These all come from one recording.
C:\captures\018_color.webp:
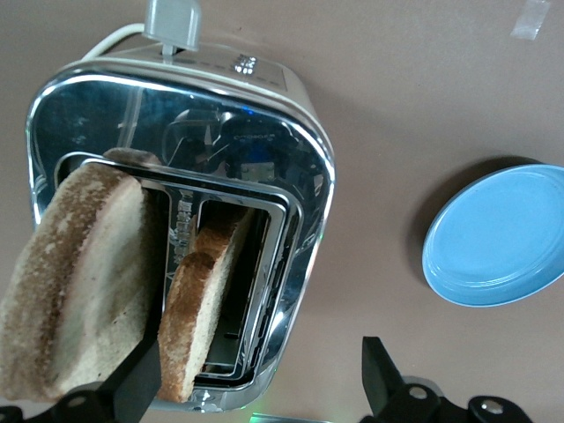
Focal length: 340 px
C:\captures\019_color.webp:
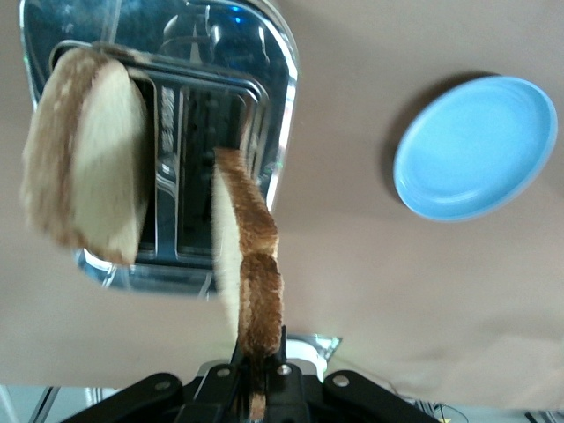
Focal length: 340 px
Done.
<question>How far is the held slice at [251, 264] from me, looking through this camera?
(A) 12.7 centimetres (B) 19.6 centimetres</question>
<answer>(A) 12.7 centimetres</answer>
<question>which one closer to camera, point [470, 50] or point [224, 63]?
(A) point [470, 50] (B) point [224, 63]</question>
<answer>(B) point [224, 63]</answer>
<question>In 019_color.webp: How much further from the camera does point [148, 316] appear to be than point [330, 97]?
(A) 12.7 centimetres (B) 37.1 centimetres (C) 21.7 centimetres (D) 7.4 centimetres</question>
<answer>(C) 21.7 centimetres</answer>
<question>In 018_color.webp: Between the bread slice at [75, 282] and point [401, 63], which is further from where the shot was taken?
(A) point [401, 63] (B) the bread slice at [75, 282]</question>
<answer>(A) point [401, 63]</answer>
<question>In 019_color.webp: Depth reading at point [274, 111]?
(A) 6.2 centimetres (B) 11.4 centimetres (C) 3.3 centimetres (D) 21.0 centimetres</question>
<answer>(D) 21.0 centimetres</answer>
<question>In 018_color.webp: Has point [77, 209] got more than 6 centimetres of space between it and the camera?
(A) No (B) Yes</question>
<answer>(B) Yes</answer>
